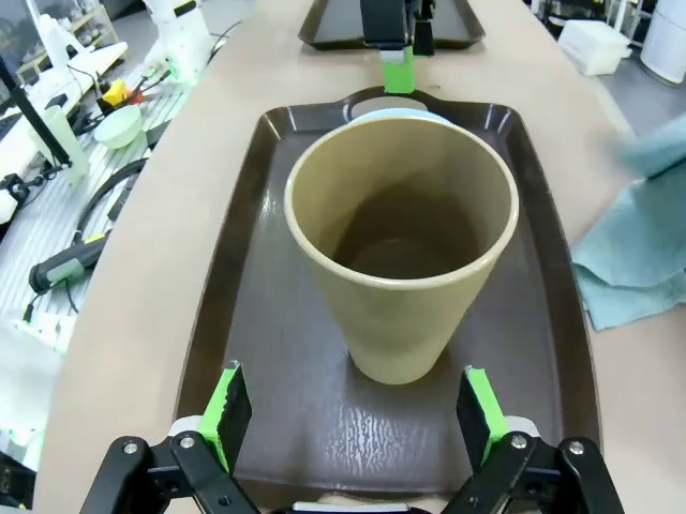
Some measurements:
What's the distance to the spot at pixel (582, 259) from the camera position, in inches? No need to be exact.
Close to 11 in.
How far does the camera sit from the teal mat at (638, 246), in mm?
It's roughly 282 mm from the lens.
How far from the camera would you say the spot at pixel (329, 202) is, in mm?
Its depth is about 181 mm.
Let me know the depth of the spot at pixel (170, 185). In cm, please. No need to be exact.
40 cm, roughly.
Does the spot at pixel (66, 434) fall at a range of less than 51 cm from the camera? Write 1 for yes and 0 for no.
1
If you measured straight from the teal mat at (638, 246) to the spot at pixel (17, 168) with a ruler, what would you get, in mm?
Best guess: 1123 mm.
